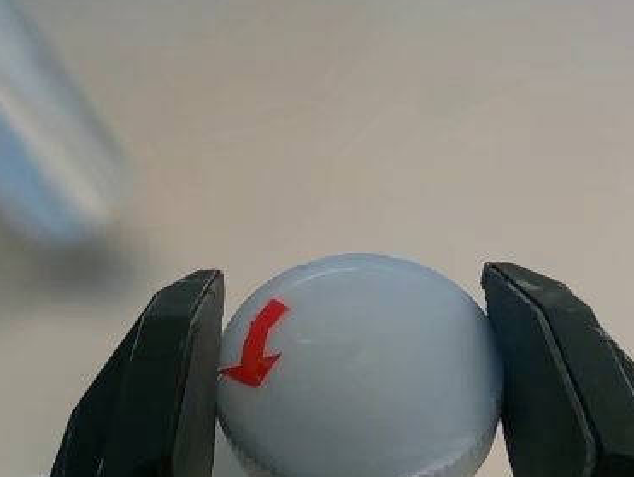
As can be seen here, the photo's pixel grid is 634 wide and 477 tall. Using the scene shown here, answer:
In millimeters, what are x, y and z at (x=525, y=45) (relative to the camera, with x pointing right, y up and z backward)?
(172, 160, -565)

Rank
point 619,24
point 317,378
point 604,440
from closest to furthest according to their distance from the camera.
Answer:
point 604,440
point 317,378
point 619,24

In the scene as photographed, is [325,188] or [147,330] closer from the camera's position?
[147,330]

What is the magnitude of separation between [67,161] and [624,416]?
20.5 centimetres

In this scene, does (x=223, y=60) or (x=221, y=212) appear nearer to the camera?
(x=221, y=212)

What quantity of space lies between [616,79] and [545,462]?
47.7 centimetres

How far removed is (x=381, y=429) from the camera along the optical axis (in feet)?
0.346

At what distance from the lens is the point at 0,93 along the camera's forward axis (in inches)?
8.47

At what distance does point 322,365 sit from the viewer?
11.2 cm

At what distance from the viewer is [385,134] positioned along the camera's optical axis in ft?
1.580

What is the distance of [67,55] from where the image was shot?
64.4 cm

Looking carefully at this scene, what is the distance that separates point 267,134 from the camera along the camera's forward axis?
497 mm

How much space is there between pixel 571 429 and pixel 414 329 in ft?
0.111

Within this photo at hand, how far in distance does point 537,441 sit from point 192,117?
1.520 feet

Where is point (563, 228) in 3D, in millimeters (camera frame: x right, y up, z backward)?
(140, 6, -387)

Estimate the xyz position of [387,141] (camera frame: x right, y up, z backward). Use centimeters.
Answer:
(4.8, 6.8, -47.3)

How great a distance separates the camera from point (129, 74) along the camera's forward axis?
1.957 ft

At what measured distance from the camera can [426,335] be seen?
115 millimetres

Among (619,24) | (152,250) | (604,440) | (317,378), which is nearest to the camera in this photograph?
(604,440)

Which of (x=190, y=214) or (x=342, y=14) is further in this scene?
(x=342, y=14)

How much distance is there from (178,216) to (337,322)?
0.329 m

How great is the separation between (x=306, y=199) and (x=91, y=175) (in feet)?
0.653

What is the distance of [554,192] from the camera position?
0.413 meters
